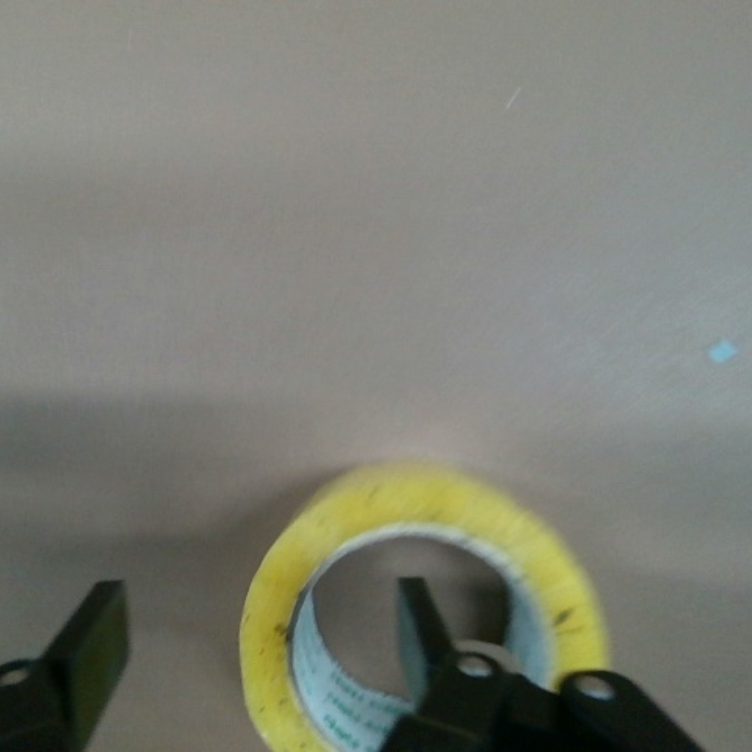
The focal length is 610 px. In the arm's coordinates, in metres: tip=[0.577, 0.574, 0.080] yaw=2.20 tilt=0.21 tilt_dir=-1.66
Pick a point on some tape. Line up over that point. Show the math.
Tape: at (307, 705)
Going straight down, the gripper lands at: (263, 598)
Gap right in the image ≈ 0.010 m
Gap up in the image ≈ -0.032 m
Image right, in the arm's axes = (cos(yaw), sin(yaw)) = (cos(2.20), sin(2.20)) = (-0.589, 0.808)
Image up, in the arm's axes = (-sin(yaw), cos(yaw)) = (-0.808, -0.589)
Move = gap right · image right + gap up · image up = 0.010 · (-0.589, 0.808) + (-0.032) · (-0.808, -0.589) = (0.020, 0.027) m
Target = tip + move = (0.577, 0.574) + (0.020, 0.027) = (0.597, 0.601) m
Length of the move = √(0.020² + 0.027²) = 0.034 m
Lined up before moving (within 0.02 m)? 0.034 ≥ 0.02, so no
